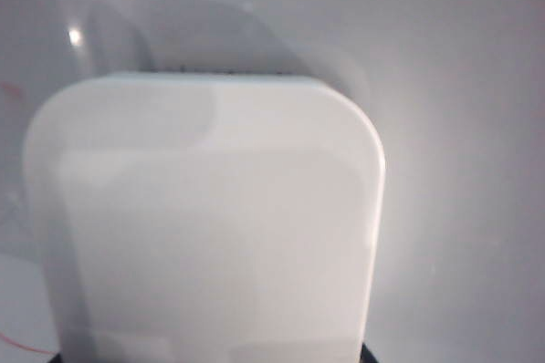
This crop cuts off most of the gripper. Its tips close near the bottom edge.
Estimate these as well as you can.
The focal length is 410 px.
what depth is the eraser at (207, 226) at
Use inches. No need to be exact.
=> 3
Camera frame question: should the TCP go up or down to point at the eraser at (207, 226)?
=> up
